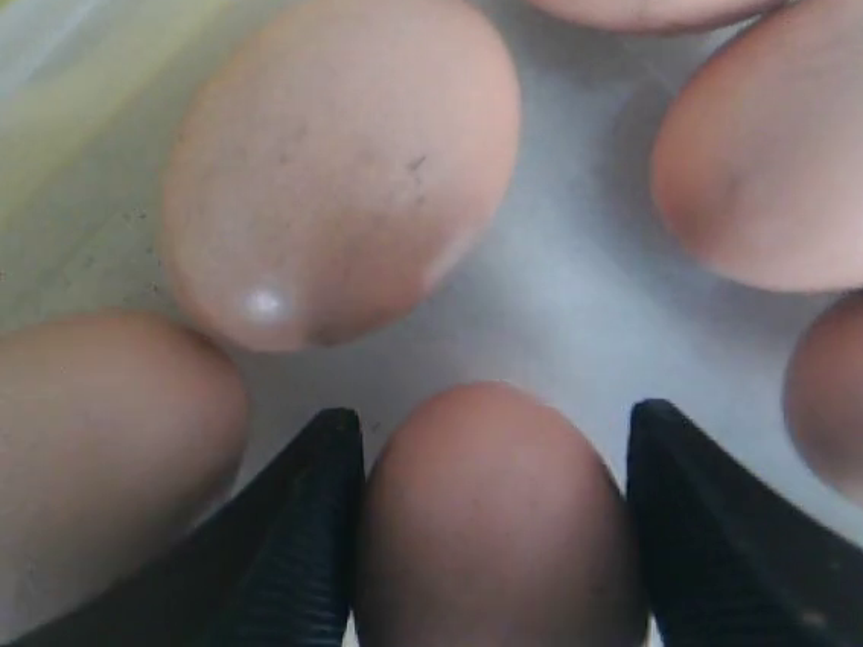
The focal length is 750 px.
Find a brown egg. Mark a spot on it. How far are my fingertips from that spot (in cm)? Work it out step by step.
Where the fingertips would meet: at (494, 463), depth ≈ 12.0 cm
Brown egg: at (498, 541), depth ≈ 9.2 cm
Forward = object depth - fingertip depth = 9.2 - 12.0 = -2.8 cm
Right of the fingertips ≈ 0.0 cm
Down from the fingertips ≈ 0.1 cm
Total distance = √(forward² + right² + down²) = √((-2.8)² + 0.0² + 0.1²) = 2.8 cm
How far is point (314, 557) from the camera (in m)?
0.09
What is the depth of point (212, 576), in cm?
7.3
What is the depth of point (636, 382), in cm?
14.2
